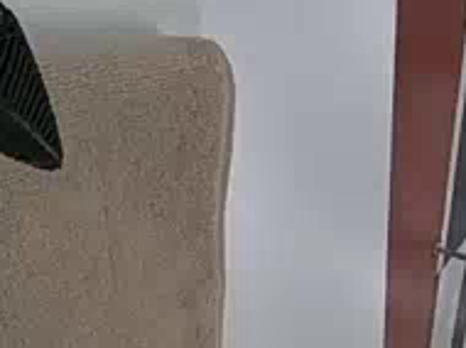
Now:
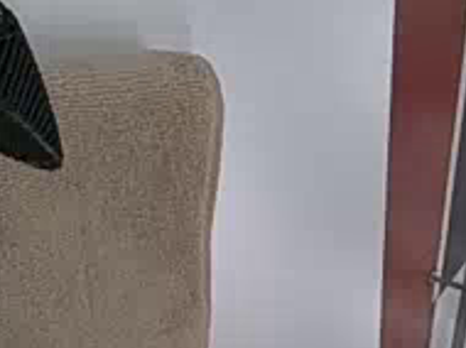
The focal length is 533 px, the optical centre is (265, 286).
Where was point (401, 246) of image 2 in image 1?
[404, 217]
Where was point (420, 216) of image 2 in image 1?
[424, 187]
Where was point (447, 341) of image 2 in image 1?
[452, 313]
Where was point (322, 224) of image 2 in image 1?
[328, 172]
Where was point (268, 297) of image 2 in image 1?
[274, 246]
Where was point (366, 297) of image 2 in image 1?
[372, 252]
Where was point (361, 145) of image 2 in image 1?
[367, 91]
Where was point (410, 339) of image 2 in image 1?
[415, 311]
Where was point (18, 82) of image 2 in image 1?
on the gripper
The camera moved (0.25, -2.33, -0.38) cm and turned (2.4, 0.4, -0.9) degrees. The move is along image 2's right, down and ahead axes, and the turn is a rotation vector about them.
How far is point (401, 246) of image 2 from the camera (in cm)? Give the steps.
In image 1: (404, 217)
Lens distortion: small
With the camera's turn undone = (404, 217) rotated by (-2.4, -0.4, 0.9) degrees = (400, 242)
Disparity in y = 242 - 246 = -4 px, too small to triangulate
Estimated depth ≈ 289.1 cm
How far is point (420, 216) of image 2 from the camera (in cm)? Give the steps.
In image 1: (424, 187)
Lens distortion: small
With the camera's turn undone = (424, 187) rotated by (-2.4, -0.4, 0.9) degrees = (420, 213)
Disparity in y = 213 - 216 = -3 px, too small to triangulate
Estimated depth ≈ 298.4 cm
